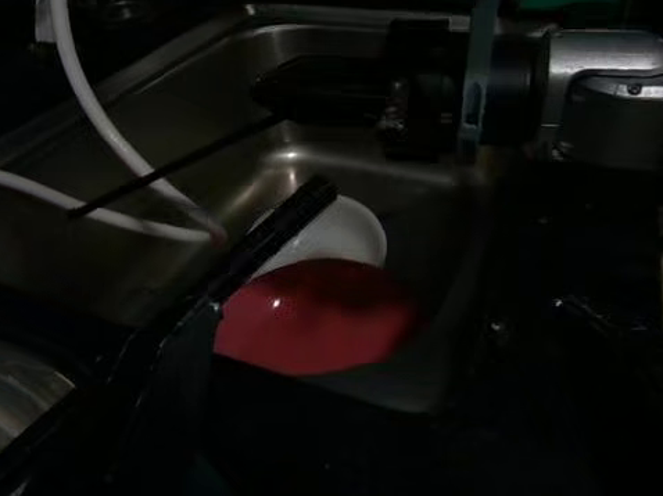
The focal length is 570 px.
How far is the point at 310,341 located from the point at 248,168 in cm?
26.3

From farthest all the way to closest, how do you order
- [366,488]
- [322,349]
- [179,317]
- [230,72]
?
[230,72] > [322,349] > [366,488] > [179,317]

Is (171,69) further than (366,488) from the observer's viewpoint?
Yes

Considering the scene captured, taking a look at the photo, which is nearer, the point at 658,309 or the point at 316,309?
the point at 658,309

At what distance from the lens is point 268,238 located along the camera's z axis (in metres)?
0.136

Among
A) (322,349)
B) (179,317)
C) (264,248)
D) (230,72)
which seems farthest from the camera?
(230,72)

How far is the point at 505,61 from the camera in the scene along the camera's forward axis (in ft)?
0.747

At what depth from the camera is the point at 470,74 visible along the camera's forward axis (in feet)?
0.738

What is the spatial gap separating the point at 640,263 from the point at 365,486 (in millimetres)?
175

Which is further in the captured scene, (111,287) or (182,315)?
(111,287)

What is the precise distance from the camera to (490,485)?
0.182 metres

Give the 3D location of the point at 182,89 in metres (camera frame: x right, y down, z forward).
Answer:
(-0.140, -0.150, 0.529)

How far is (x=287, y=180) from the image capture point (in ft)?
2.112

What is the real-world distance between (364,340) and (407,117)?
0.215 m

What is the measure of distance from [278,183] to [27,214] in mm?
282

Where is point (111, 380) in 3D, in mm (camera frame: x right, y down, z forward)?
(-30, 18, 76)

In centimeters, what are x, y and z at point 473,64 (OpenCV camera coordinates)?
(5.7, -7.4, 22.4)

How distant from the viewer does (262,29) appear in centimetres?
59.9

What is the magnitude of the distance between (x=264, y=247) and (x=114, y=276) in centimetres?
37.2

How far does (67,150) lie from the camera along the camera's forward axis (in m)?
0.440

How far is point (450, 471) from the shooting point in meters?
0.187

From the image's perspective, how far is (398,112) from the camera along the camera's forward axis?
0.233 metres

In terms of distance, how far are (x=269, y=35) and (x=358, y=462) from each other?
1.694ft
